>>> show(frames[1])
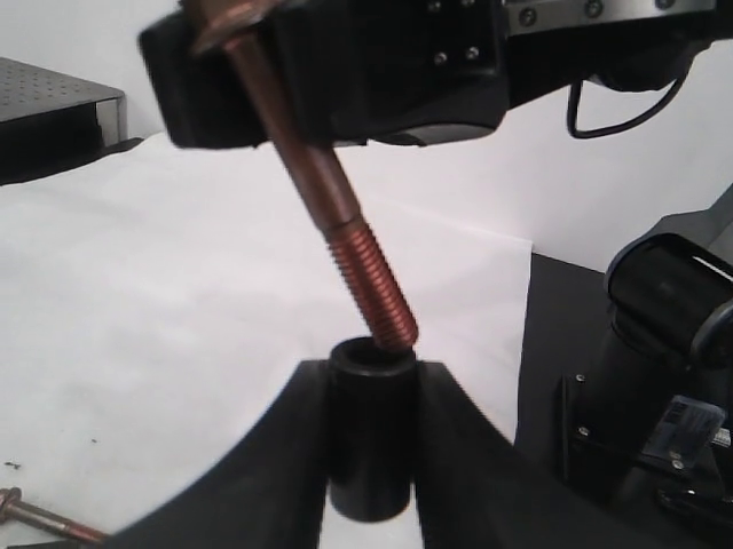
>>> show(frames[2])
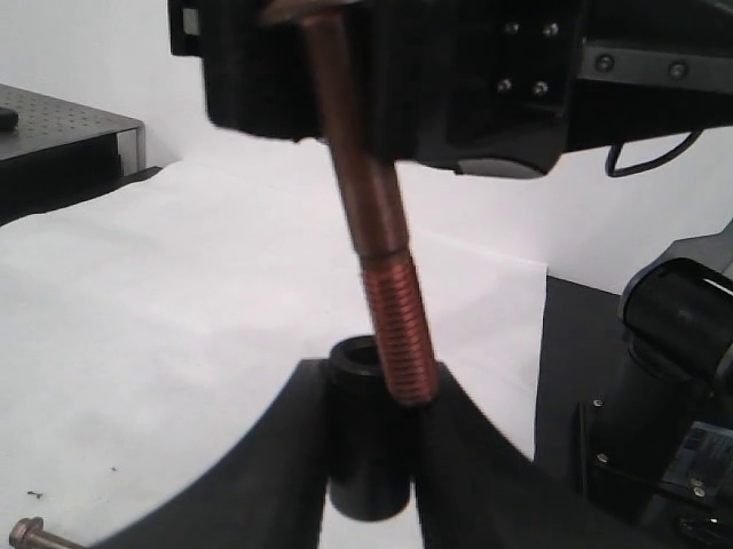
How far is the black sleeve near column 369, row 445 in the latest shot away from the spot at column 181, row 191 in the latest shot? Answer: The distance is about 72.3cm.
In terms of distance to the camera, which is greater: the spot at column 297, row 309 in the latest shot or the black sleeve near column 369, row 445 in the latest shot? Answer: The spot at column 297, row 309 in the latest shot is the more distant one.
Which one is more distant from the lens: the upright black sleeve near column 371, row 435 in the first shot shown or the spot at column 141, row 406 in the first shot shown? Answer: It's the spot at column 141, row 406 in the first shot shown.
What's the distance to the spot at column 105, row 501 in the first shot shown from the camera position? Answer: The spot at column 105, row 501 in the first shot shown sits about 35.0cm away.
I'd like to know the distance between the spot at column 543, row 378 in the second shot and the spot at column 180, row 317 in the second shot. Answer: I get 35.0cm.
